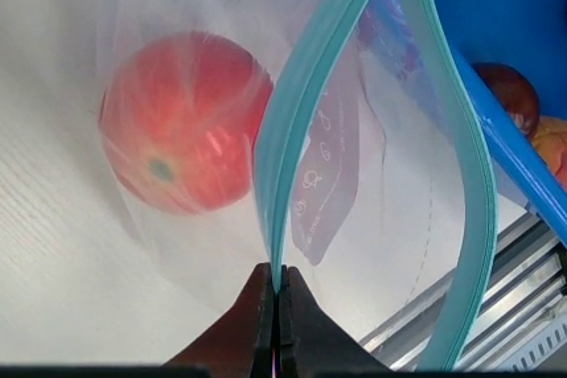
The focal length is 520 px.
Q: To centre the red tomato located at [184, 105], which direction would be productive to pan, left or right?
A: Left
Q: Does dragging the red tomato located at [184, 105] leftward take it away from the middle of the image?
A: Yes
